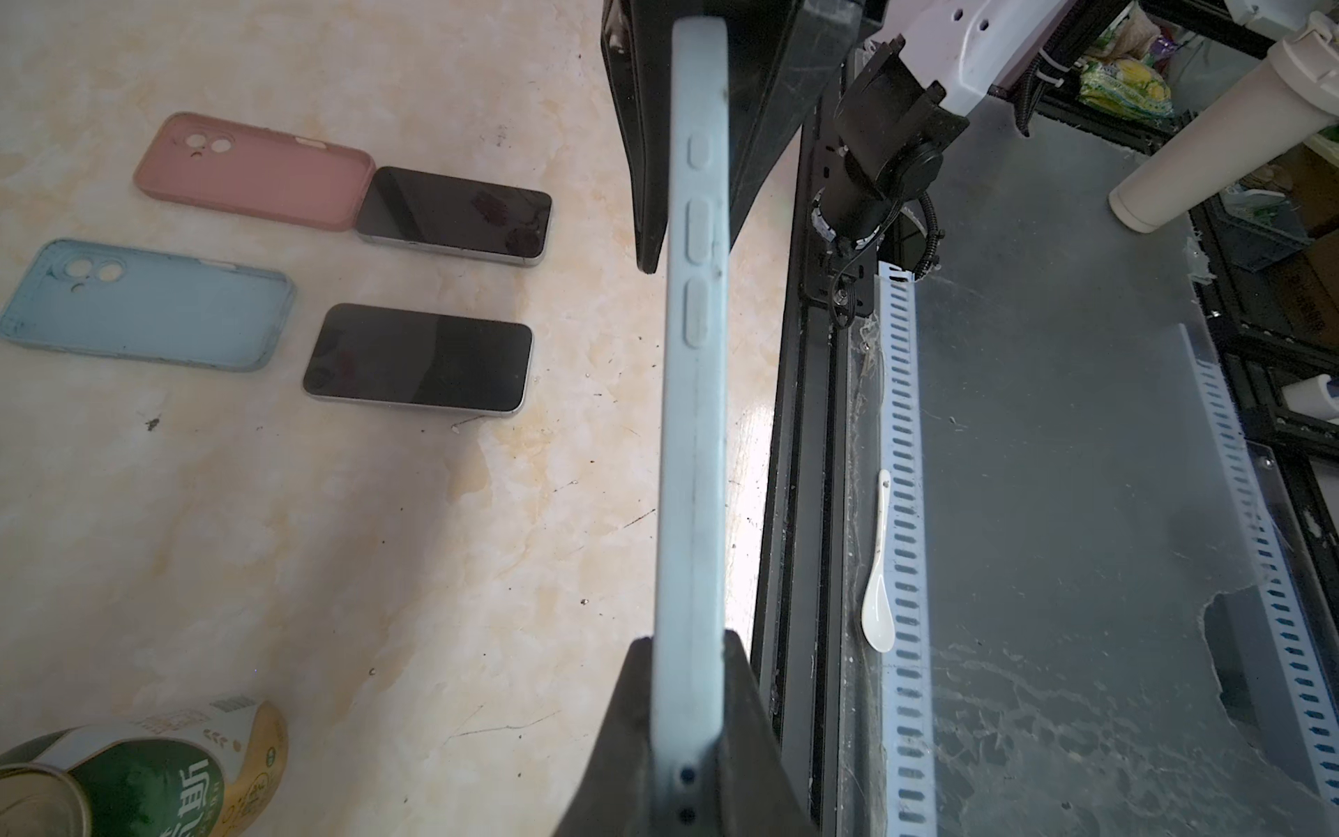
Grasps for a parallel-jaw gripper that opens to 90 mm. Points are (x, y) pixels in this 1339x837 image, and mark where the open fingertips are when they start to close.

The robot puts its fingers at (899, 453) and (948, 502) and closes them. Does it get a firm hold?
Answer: No

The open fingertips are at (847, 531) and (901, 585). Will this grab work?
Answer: Yes

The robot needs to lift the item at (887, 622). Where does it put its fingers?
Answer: [[843, 559], [903, 587]]

